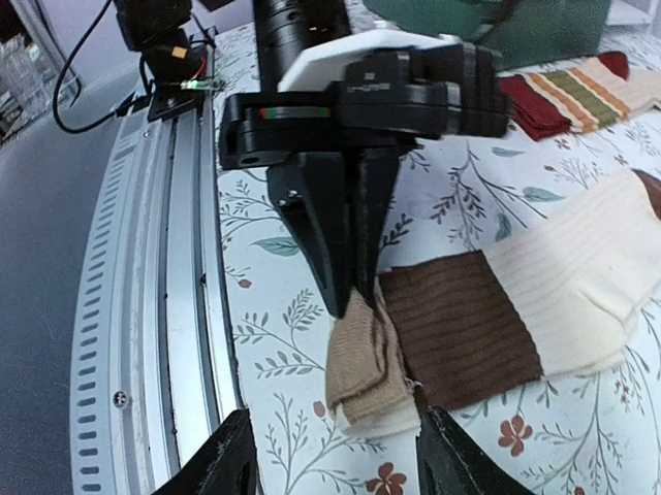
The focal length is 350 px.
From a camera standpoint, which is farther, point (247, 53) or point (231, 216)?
point (247, 53)

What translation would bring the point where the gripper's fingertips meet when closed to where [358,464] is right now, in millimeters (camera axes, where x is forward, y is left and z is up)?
(46, -11, -48)

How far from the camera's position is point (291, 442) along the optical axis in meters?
0.150

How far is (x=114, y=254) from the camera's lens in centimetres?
24.2

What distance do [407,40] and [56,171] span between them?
467 millimetres

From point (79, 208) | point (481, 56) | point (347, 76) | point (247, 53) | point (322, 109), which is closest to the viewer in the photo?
point (481, 56)

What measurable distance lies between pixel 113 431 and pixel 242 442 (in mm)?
143

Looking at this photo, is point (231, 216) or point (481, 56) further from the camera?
point (231, 216)

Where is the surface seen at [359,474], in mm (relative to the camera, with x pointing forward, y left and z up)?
(137, -13, -105)

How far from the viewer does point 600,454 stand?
0.374ft

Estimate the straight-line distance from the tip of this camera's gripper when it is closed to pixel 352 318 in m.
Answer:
0.069

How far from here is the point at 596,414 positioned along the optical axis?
0.413 feet

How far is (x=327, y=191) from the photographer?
145 millimetres

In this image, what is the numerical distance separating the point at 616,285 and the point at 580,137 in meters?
0.143

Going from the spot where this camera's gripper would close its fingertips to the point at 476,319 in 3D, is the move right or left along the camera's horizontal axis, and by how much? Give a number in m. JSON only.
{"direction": "right", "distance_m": 0.069}

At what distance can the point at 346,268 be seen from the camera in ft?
0.522

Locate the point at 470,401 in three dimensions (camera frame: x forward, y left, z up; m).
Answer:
(0.139, -0.062, -0.070)

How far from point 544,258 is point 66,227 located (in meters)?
0.395

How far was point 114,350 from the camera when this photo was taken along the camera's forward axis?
0.193 m

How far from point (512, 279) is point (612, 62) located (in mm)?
317

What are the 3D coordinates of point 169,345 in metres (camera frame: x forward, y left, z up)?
(0.191, 0.098, -0.061)

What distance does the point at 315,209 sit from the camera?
0.145m

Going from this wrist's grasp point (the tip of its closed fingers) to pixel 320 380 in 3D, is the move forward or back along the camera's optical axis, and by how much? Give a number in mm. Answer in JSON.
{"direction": "forward", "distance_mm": 73}

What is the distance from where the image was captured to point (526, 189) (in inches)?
8.30

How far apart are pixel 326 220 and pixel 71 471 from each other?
0.221 meters

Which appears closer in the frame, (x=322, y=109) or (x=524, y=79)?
(x=322, y=109)

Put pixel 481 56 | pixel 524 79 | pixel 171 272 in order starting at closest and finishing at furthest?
pixel 481 56 → pixel 171 272 → pixel 524 79
